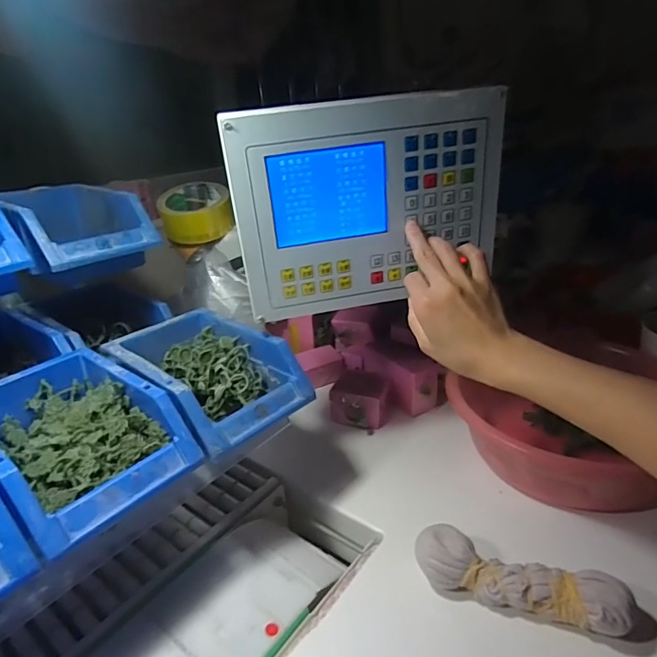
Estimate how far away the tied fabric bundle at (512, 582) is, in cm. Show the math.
Edges: (414, 550), (633, 618)
Physical size ≈ 19.0 cm
Size in the image = sqrt((633 - 414)^2 + (618 - 550)^2) = 229 px
Focal length ≈ 470 px
Distance = focal length * physical size / size in the image = 470 * 19.0 / 229 = 39.0 cm
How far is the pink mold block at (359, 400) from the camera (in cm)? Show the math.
Edges: (329, 400), (389, 400)
Physical size ≈ 8.1 cm
Size in the image = 389 - 329 = 60 px
Distance = focal length * physical size / size in the image = 470 * 8.1 / 60 = 63.5 cm
